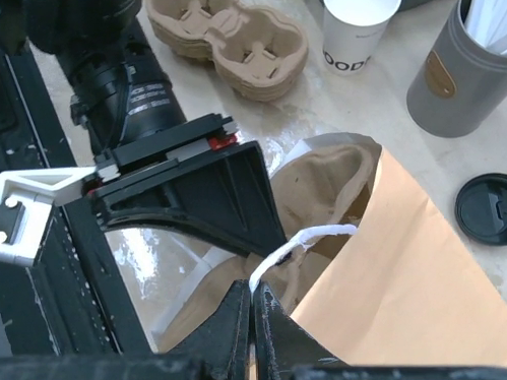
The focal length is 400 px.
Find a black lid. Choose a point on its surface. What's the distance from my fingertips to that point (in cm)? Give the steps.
Where the fingertips would meet: pixel (253, 289), depth ≈ 14.9 cm
Black lid: pixel (496, 211), depth ≈ 48.9 cm
Forward = object depth - fingertip depth = 48.9 - 14.9 = 34.0 cm
Right of the fingertips ≈ 29.7 cm
Down from the fingertips ≈ -5.4 cm
Straight-line distance = √(forward² + right² + down²) = √(34.0² + 29.7² + (-5.4)²) = 45.5 cm
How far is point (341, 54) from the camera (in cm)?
50.4
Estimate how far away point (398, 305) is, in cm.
24.2
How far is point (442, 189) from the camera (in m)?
0.507
